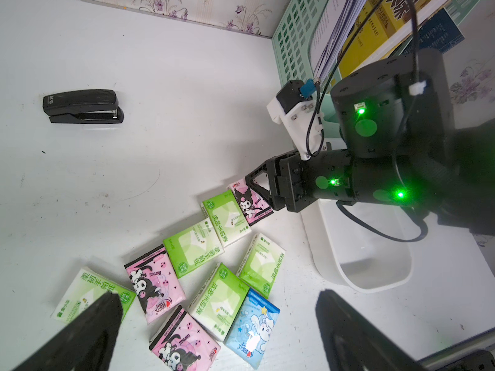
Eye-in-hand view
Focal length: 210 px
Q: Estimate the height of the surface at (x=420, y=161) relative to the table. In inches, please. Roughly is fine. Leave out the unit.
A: 9
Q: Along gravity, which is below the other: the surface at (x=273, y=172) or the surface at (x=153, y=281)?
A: surface at (x=153, y=281)
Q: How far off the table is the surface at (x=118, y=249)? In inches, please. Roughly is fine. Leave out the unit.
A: 0
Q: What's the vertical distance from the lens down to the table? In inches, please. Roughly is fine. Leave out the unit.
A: 13
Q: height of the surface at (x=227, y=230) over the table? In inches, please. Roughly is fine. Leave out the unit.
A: 1
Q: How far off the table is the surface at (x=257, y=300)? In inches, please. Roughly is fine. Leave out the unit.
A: 1
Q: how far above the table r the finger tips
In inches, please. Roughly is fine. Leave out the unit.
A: 9
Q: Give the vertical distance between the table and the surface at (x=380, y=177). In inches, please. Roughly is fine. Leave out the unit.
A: 8
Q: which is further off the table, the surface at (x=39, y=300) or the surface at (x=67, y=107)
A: surface at (x=67, y=107)
